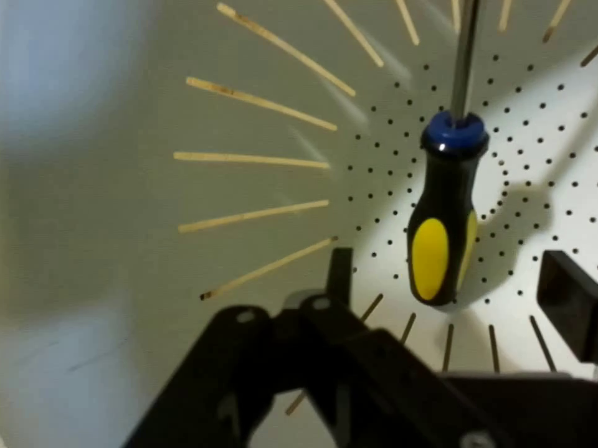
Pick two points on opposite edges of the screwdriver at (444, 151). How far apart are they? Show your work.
Actual span ≈ 2.2 cm
Edges: (423, 148), (481, 156)
Span in the image = √((481 − 423)² + (156 − 148)²) = 59 px
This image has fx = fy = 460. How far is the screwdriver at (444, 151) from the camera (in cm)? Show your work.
Distance from the camera = focal length × actual span ÷ span in the image = 460 × 2.2 ÷ 59 = 17.2 cm
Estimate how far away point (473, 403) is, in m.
0.082
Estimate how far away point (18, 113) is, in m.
0.125
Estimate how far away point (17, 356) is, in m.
0.128
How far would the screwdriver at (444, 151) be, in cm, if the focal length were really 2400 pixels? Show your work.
Distance from the camera = focal length × actual span ÷ span in the image = 2400 × 2.2 ÷ 59 = 89.5 cm
